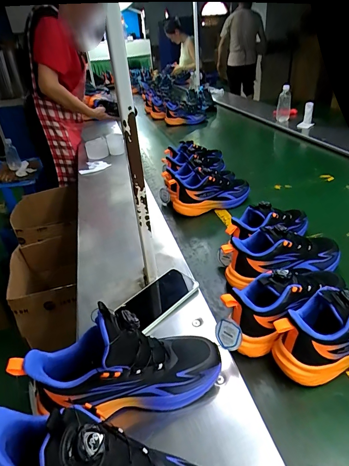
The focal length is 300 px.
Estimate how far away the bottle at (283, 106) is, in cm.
161.2
